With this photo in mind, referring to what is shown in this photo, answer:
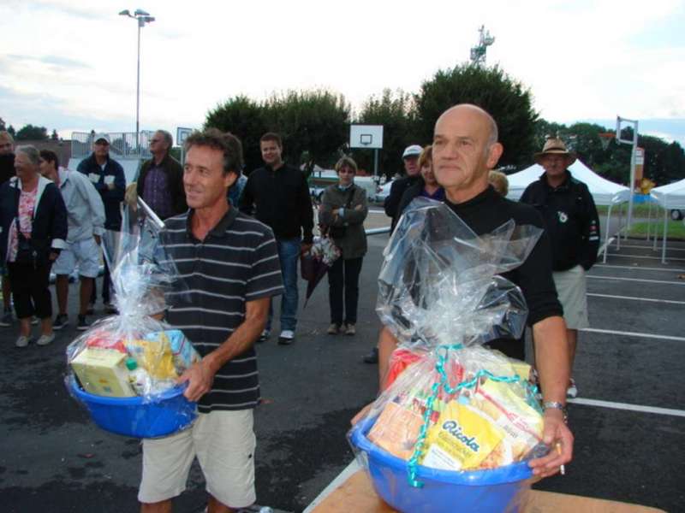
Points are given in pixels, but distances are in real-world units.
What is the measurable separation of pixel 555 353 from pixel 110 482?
3010mm

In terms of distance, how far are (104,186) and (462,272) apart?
7.50m

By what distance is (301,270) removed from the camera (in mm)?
7457

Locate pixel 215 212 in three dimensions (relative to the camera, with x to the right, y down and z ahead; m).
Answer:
(-0.56, -0.19, 2.80)

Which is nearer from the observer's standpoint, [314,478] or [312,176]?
[314,478]

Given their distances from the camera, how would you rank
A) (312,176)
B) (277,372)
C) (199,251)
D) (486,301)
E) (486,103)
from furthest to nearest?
(312,176) → (486,103) → (277,372) → (199,251) → (486,301)

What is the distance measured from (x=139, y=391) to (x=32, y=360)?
4.67m

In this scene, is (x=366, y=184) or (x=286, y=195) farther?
(x=366, y=184)

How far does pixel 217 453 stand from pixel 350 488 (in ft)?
3.34

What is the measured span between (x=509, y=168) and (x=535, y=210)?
143 feet

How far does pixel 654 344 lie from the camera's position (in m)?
7.62

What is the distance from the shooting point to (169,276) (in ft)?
8.81

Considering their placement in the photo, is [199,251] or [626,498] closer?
[199,251]

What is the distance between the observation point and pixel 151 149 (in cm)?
752

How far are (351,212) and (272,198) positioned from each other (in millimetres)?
914

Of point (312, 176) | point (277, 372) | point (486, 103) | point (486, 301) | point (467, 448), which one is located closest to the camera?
point (467, 448)

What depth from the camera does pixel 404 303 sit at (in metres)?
2.08

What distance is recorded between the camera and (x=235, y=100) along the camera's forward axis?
41.2 metres

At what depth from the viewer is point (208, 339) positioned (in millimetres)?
2734

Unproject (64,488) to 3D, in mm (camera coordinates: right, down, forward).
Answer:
(-1665, 1393, 3818)

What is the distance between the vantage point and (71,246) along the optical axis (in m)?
7.45

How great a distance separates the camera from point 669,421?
5090mm

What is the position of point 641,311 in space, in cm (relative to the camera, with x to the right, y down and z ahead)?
(454, 84, 966)
